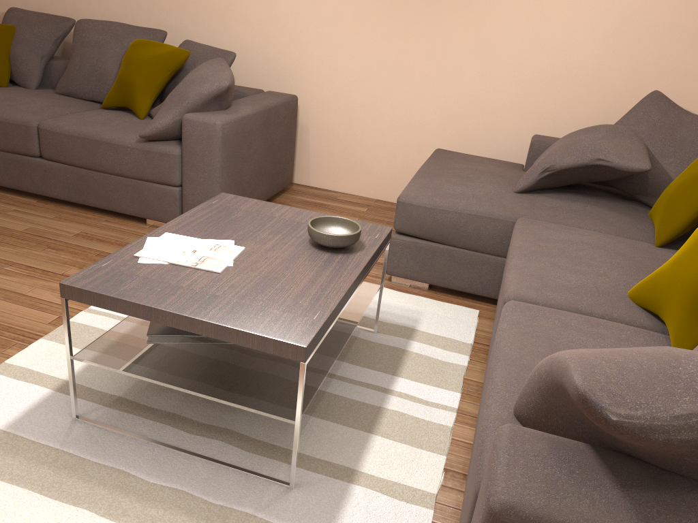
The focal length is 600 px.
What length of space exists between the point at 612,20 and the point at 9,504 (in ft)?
13.7

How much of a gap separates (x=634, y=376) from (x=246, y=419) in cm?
156

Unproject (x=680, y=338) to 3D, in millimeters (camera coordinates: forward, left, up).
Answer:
(1898, -1041, -241)

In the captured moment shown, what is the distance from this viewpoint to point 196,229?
247 centimetres

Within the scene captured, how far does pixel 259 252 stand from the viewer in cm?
234

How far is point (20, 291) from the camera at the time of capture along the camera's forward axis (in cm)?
297

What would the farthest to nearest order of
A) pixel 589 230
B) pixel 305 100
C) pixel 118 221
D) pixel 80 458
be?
pixel 305 100, pixel 118 221, pixel 589 230, pixel 80 458

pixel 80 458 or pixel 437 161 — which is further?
pixel 437 161

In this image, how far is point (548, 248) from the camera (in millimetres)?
2674

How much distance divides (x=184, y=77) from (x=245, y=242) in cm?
191

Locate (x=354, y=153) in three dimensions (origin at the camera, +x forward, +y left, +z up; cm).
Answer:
(481, -5, 86)

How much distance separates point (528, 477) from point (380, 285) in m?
1.79

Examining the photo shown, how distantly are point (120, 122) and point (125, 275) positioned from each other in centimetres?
222

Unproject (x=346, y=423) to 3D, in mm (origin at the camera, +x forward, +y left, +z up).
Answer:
(2316, 9, -620)

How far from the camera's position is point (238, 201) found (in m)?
2.84

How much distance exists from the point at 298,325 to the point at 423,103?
121 inches

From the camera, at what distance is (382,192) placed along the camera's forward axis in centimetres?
486

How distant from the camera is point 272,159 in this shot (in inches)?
170

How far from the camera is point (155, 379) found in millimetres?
2014

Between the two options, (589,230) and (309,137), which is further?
(309,137)

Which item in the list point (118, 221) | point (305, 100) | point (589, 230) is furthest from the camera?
point (305, 100)

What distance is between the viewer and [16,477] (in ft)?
6.27

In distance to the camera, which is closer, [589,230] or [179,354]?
[179,354]
